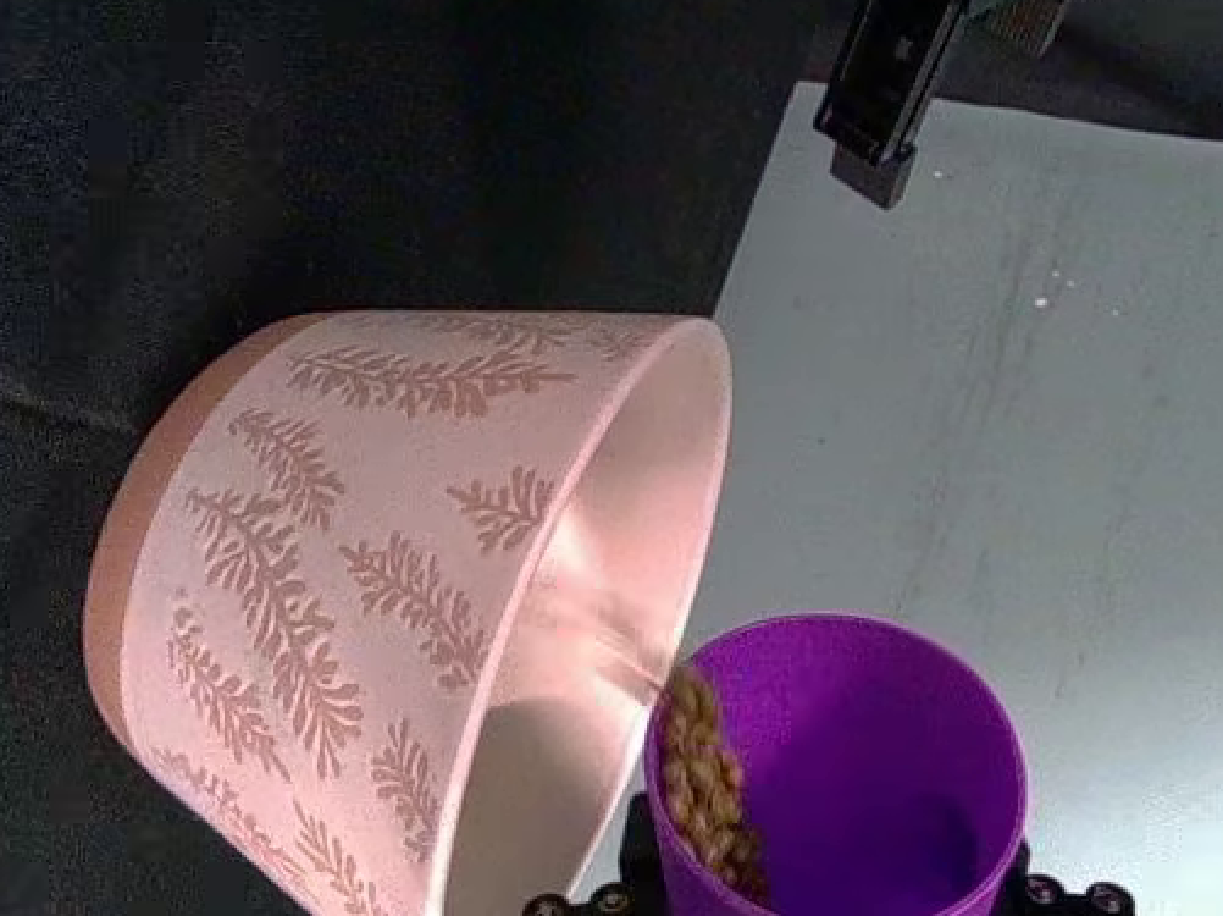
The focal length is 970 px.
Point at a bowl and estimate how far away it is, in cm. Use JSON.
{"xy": [413, 621], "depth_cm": 13.1}
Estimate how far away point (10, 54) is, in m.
0.120
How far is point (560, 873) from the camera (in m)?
0.217
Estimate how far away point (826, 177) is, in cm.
83.1
